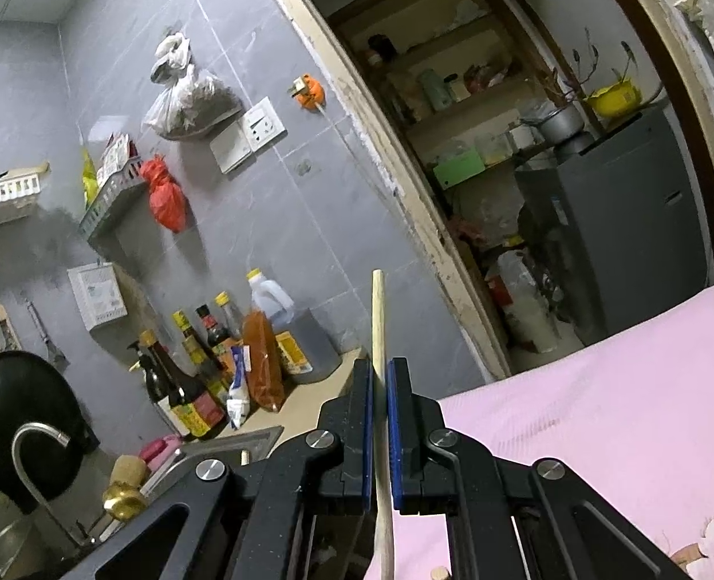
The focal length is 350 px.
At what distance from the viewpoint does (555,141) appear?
106.2cm

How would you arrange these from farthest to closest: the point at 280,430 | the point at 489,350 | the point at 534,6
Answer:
1. the point at 534,6
2. the point at 489,350
3. the point at 280,430

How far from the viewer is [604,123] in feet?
2.98

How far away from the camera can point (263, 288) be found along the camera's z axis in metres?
0.67

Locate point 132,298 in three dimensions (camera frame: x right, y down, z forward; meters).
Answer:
(-0.607, 0.026, 0.813)

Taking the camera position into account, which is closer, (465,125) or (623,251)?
(623,251)

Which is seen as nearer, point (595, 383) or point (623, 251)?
point (595, 383)

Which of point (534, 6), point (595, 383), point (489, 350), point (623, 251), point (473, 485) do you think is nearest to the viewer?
point (473, 485)

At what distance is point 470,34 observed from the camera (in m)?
1.46

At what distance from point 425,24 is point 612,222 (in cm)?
150.3

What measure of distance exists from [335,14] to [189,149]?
146.8 centimetres

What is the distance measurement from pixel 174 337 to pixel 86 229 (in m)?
0.39

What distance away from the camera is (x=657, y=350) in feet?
0.85

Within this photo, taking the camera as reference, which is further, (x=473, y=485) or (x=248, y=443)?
(x=248, y=443)

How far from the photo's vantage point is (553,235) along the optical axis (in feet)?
3.70

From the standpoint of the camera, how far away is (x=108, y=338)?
0.72 m

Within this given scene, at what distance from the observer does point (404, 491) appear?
0.07 metres

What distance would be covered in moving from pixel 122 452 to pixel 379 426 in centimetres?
84.6

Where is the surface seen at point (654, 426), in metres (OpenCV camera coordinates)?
(0.241, 0.115, 0.193)

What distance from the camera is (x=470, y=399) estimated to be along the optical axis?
0.39 meters

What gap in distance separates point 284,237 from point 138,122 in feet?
1.72

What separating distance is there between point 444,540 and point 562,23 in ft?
5.59

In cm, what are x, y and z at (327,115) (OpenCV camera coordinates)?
(-5.8, -32.2, 59.7)
